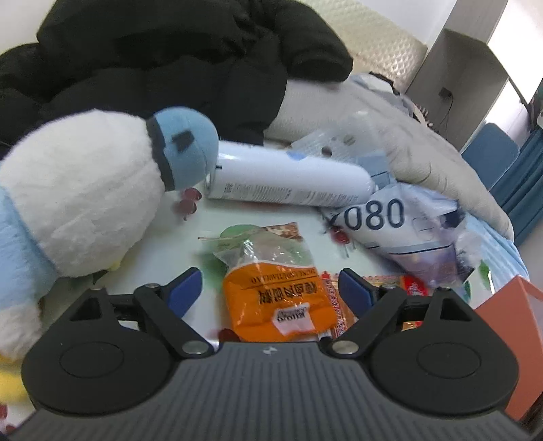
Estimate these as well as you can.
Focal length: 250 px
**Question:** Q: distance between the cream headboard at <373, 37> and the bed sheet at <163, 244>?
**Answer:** 176.7 centimeters

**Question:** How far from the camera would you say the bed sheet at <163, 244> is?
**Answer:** 20.3 centimeters

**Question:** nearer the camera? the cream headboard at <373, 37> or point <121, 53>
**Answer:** point <121, 53>

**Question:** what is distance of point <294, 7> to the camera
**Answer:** 41.8 centimeters

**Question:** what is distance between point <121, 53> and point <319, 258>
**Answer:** 34.0 centimeters

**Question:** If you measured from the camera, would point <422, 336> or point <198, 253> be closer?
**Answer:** point <422, 336>

